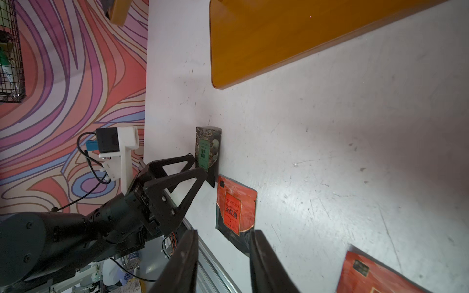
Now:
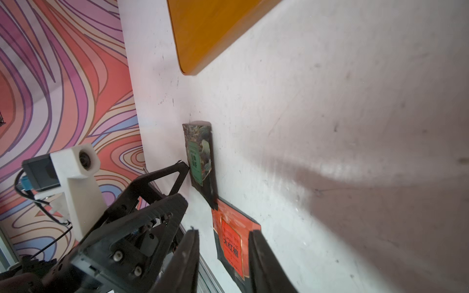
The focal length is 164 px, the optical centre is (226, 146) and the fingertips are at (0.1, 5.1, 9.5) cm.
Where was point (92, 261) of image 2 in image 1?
[149, 197]
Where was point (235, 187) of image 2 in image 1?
[241, 168]
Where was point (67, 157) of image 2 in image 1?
[128, 131]
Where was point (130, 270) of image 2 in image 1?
[169, 209]
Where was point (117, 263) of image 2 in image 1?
[164, 202]
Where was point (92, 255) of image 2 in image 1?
[149, 193]
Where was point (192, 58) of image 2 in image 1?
[224, 79]
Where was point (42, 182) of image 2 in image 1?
[105, 146]
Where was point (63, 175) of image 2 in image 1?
[122, 144]
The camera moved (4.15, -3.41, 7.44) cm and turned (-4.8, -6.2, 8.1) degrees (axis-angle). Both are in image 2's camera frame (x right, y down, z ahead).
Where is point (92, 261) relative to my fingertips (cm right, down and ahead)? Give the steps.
Match in image 1: (149, 197)
Lens distortion: small
Corrected for the turn = (149, 197) rotated by (4.8, 6.2, -8.1) degrees = (178, 189)
Shift in x = 178 - 92 = 86 px
Pixels from centre = 178 - 226 = -48 px
Depth = (focal length · move right - pixels from centre · move ahead) / shift = (164 · 4.15 - (-48) · 7.44) / 86 = (680.6 - (-357.12)) / 86 = 1037.72 / 86 = 12.1 cm
Right of the camera ≈ -9.9 cm
Down from the camera ≈ 8.0 cm
Offset = (right, down, depth) - fingertips = (-9.9, 8.0, 12.1) - (0.1, 5.1, 9.5) = (-10.0, 2.9, 2.6) cm
Between the fingers? no
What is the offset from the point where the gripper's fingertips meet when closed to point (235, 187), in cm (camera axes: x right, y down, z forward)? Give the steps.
Match in image 1: (241, 168)
Lens distortion: small
Corrected for the turn = (241, 168) rotated by (4.8, 6.2, -8.1) degrees = (261, 151)
Shift in y = 151 - 187 = -36 px
Pixels from centre = 151 - 146 = 5 px
Depth = (focal length · move down - pixels from centre · move ahead) / shift = (164 · (-3.41) - 5 · 7.44) / (-36) = (-559.24 - 37.2) / (-36) = -596.44 / (-36) = 16.6 cm
Right of the camera ≈ 0.9 cm
Down from the camera ≈ 3.9 cm
Offset = (right, down, depth) - fingertips = (0.9, 3.9, 16.6) - (0.1, 5.1, 9.5) = (0.8, -1.2, 7.1) cm
Between the fingers? no
